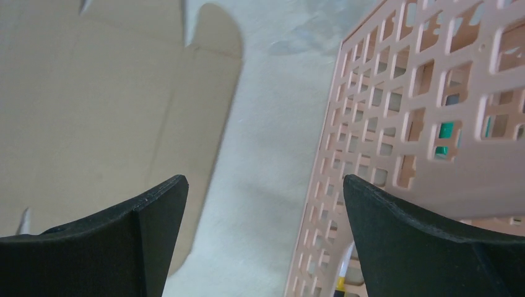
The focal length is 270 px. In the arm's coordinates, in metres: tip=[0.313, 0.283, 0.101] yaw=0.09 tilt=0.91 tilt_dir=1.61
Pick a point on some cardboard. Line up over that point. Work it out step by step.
Cardboard: pixel (93, 93)
Spot straight below the gripper: (259, 171)
Offset right in the picture ≈ -0.143 m
Offset up in the picture ≈ 0.067 m
Picture right, in the arm's axes = (cos(yaw), sin(yaw)) = (cos(0.09), sin(0.09)) = (0.996, 0.090)
Picture up, in the arm's axes = (-sin(yaw), cos(yaw)) = (-0.090, 0.996)
Move = offset right · picture right + offset up · picture up = -0.143 · (0.996, 0.090) + 0.067 · (-0.090, 0.996) = (-0.148, 0.054) m
New position = tip + move = (0.313, 0.283) + (-0.148, 0.054) = (0.165, 0.337) m
Distance to move = √((-0.148)² + 0.054²) = 0.158 m
Already lined up (within 0.02 m)? 0.158 ≥ 0.02, so no
